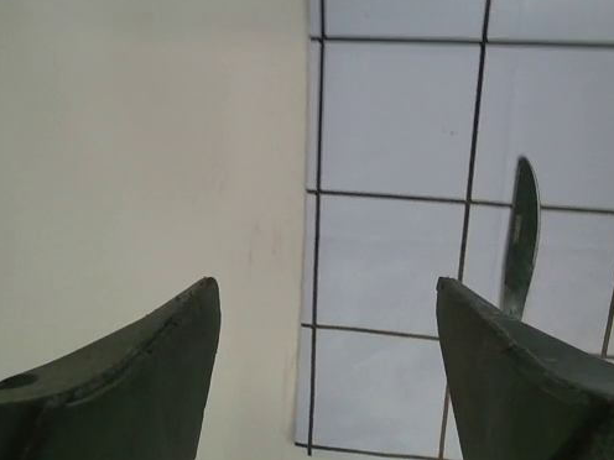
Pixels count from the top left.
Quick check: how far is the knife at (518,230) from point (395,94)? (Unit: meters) 0.099 meters
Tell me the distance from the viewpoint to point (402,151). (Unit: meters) 0.260 meters
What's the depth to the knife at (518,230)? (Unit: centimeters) 25.5 centimeters
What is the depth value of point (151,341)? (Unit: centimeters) 9.7 centimeters
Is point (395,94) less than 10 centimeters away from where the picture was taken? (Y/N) N
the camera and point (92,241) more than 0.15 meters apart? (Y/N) Y
